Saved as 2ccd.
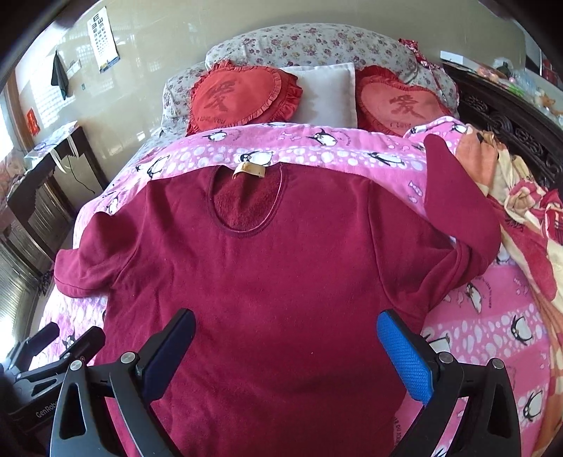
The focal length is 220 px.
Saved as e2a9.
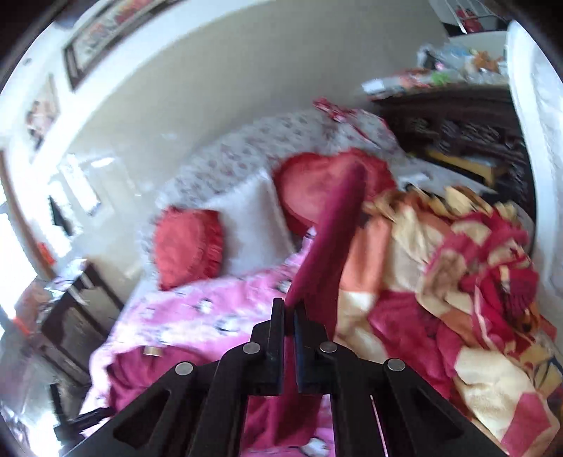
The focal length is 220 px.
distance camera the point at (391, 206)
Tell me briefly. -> Roughly 33.2 cm.
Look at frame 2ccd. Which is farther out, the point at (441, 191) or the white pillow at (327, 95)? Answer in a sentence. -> The white pillow at (327, 95), it's more distant.
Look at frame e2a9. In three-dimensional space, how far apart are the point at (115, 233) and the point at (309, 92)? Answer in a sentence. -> It's about 157.7 cm.
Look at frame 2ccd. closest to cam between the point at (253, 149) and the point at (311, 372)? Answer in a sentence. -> The point at (311, 372) is in front.
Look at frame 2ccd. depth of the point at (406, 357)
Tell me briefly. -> 7.4 cm from the camera.
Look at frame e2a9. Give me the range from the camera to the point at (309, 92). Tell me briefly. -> Roughly 94.4 cm.
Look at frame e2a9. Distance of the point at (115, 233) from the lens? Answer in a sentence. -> Its depth is about 123.7 cm.
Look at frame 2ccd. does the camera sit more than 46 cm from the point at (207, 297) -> no
